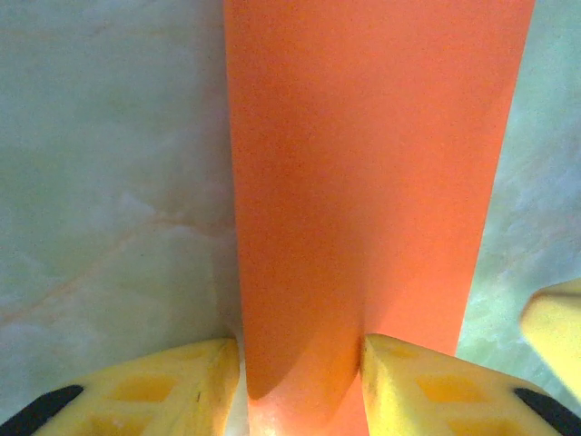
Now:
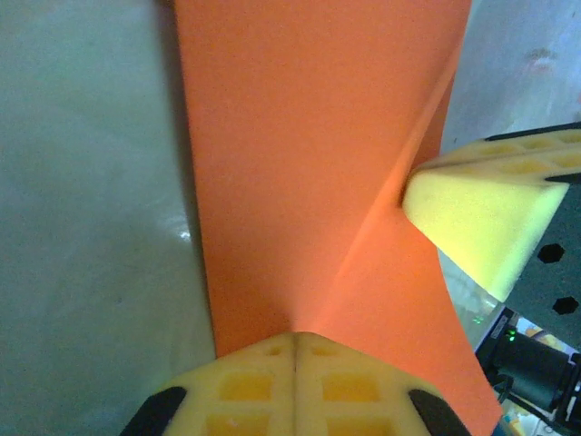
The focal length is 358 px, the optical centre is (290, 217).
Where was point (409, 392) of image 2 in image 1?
on the gripper
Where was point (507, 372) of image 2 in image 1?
out of view
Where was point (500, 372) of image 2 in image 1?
out of view
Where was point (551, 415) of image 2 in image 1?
out of view
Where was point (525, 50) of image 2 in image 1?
out of view
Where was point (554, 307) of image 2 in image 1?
out of view
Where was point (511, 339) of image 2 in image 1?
out of view
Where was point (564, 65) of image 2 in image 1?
out of view
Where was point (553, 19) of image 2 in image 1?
out of view
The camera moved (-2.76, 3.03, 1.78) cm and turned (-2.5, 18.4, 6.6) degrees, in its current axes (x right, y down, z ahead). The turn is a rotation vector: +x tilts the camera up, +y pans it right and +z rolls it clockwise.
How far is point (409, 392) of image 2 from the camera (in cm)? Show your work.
Same point in image 1: it moves with the camera, so can't triangulate
Depth ≈ 6.2 cm
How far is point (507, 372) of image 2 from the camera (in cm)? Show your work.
Same point in image 1: out of view, so can't triangulate
Depth ≈ 36.4 cm
